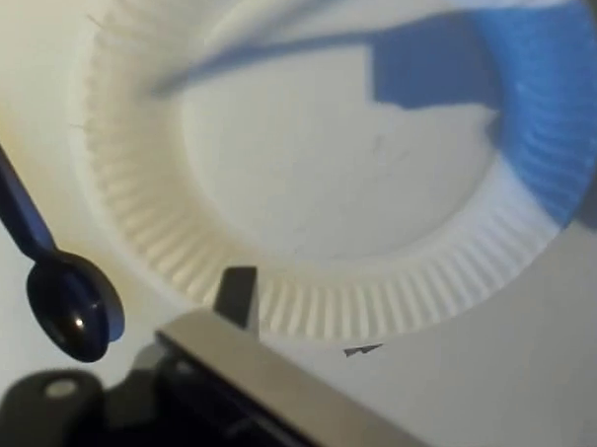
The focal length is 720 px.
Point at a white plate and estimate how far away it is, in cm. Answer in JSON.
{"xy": [342, 86], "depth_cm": 30.7}
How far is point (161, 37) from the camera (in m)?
0.289
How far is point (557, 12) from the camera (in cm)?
28.7
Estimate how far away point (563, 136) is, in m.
0.314
